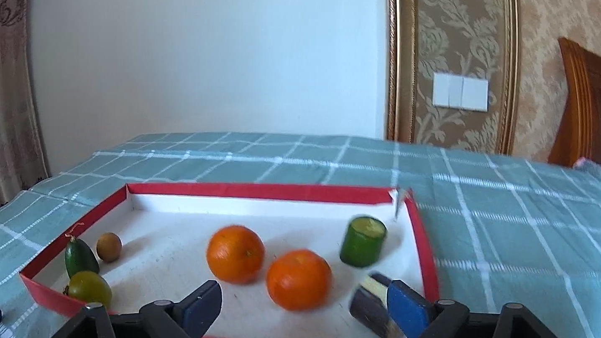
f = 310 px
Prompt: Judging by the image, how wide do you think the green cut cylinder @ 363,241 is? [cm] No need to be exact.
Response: Probably around 3 cm.

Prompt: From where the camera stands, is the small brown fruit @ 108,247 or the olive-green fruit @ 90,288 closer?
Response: The olive-green fruit is closer to the camera.

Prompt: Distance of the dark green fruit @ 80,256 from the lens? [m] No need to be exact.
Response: Roughly 0.21 m.

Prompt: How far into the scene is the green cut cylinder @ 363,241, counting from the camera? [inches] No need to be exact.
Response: Somewhere near 9 in.

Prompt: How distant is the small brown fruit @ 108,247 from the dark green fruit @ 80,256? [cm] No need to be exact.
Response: Close to 3 cm.

